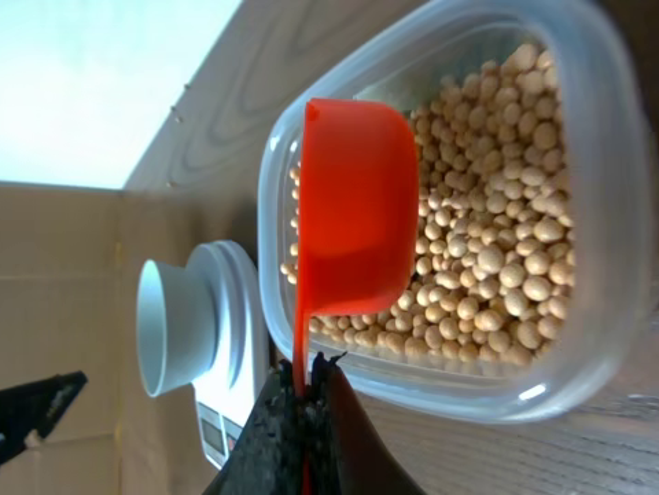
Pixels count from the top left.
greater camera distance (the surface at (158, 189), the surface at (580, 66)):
The surface at (158, 189)
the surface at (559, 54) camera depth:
10.1 cm
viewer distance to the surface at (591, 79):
9.5 cm
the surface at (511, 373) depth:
12.6 cm
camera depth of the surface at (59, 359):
99.3 cm
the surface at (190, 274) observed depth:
38.2 cm
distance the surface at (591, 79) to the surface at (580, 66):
0.4 cm
